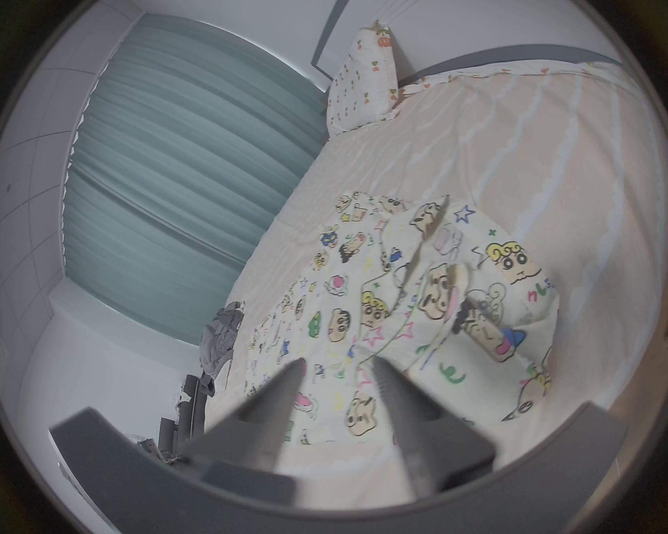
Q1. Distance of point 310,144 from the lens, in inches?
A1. It's roughly 53.2 in from the lens.

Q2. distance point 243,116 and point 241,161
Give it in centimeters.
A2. Around 36.6 cm, point to point.

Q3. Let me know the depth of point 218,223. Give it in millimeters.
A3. It's roughly 1418 mm from the lens.

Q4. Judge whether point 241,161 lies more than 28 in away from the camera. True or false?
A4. True

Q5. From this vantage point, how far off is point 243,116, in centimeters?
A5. I'd say 104.8 cm.

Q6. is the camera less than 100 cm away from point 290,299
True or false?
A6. True

